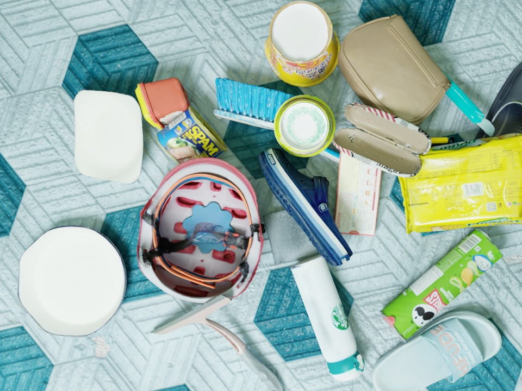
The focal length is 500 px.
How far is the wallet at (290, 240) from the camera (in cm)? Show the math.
Edge pixels: (284, 210), (297, 260)
Physical size ~ 9.8 cm
Apparent size = sqrt((297 - 284)**2 + (260 - 210)**2) = 52 px
Depth = focal length * physical size / apparent size = 500 * 9.8 / 52 = 94.2 cm
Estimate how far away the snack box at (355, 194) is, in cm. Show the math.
Edge pixels: (354, 158), (347, 234)
Physical size ~ 14.0 cm
Apparent size = sqrt((354 - 347)**2 + (234 - 158)**2) = 76 px
Depth = focal length * physical size / apparent size = 500 * 14.0 / 76 = 92.1 cm
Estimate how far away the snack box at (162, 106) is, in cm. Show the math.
Edge pixels: (142, 82), (159, 130)
Physical size ~ 9.2 cm
Apparent size = sqrt((159 - 142)**2 + (130 - 82)**2) = 51 px
Depth = focal length * physical size / apparent size = 500 * 9.2 / 51 = 90.2 cm
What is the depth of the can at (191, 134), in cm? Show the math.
Edge pixels: (180, 113), (216, 157)
Physical size ~ 10.2 cm
Apparent size = sqrt((216 - 180)**2 + (157 - 113)**2) = 57 px
Depth = focal length * physical size / apparent size = 500 * 10.2 / 57 = 89.5 cm
